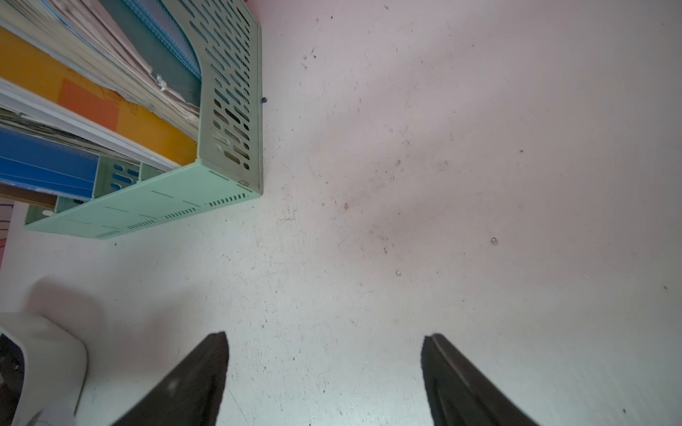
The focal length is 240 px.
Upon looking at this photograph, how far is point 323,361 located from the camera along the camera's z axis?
21.9 centimetres

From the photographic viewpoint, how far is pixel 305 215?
260 millimetres

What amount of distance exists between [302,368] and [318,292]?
66 millimetres

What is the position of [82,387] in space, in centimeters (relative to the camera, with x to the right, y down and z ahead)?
(-34.8, 23.0, 33.6)

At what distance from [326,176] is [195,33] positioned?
0.185 m

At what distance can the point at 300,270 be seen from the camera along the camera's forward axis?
0.248 m

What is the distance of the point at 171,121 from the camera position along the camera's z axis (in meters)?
0.211

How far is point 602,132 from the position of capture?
177 mm

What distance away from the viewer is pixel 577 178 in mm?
177

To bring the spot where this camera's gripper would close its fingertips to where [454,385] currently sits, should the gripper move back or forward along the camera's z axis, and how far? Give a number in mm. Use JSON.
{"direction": "back", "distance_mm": 21}

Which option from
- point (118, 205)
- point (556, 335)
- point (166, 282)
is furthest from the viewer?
point (166, 282)

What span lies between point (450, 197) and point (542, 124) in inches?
3.48

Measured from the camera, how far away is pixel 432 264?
0.662 feet

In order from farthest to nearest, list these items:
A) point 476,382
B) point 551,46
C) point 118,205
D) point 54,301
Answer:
point 54,301 → point 118,205 → point 551,46 → point 476,382

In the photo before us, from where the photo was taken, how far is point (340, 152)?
0.855ft

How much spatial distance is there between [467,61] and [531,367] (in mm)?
243

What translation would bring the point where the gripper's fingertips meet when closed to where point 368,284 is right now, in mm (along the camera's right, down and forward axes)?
(35, 11, 123)

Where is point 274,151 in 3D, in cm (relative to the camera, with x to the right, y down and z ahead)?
(-6.9, -7.2, 29.8)

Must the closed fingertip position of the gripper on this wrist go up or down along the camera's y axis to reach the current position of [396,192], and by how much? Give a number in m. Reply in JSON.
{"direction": "up", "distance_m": 0.069}

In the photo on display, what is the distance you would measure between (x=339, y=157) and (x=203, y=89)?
147 mm

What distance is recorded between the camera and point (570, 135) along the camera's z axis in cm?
18.5

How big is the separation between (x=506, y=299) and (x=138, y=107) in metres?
0.316

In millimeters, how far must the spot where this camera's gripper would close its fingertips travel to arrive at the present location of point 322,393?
155

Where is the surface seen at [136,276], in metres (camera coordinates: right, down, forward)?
(-0.278, 0.086, 0.345)

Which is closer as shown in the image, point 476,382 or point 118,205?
point 476,382

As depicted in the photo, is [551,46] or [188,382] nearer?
[188,382]

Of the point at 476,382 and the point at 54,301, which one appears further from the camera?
the point at 54,301
